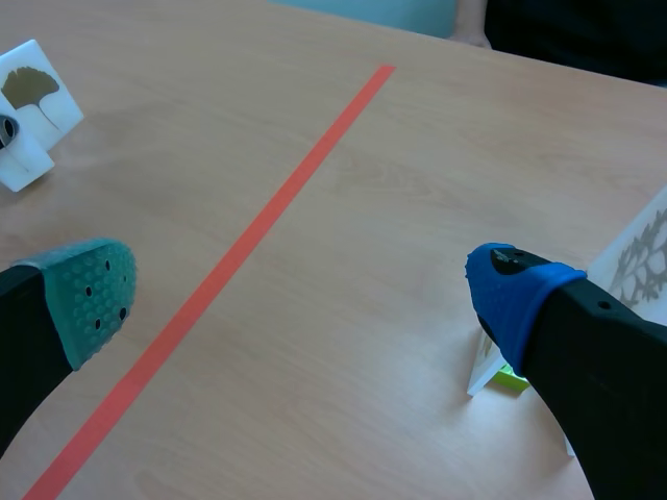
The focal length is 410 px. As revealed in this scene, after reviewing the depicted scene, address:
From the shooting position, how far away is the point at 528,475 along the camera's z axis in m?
0.27

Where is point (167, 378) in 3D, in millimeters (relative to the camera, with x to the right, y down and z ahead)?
(-134, 102, 315)

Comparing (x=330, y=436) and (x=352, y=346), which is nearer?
(x=330, y=436)

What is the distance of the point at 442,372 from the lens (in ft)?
1.03

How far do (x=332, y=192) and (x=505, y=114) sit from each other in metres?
0.24

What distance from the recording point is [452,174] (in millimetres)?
431

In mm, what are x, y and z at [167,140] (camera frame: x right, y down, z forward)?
(-202, -127, 475)

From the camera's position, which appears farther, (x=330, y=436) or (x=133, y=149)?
(x=133, y=149)

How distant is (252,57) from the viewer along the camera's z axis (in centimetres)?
56.9

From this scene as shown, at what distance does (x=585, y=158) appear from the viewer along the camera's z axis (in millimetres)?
441

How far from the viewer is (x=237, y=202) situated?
0.41 meters

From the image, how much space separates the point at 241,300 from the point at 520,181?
0.31 metres

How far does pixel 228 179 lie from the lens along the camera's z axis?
17.10 inches

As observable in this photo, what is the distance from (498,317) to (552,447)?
0.24 m

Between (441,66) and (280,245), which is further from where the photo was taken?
(441,66)

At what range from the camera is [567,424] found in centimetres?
8.1

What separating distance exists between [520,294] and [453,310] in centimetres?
26.0

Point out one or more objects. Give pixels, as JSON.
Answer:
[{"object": "small green brick", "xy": [510, 378]}]
